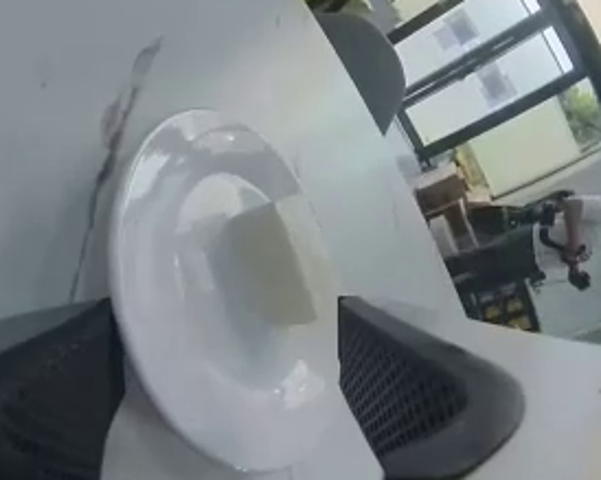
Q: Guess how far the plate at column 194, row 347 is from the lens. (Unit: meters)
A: Close to 0.113 m.
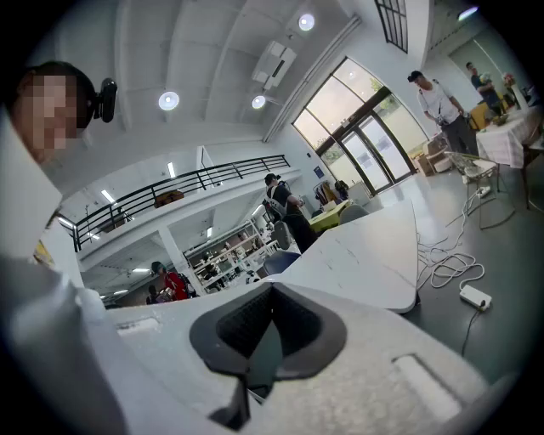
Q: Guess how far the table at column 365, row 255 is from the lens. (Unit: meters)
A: Close to 0.405 m.
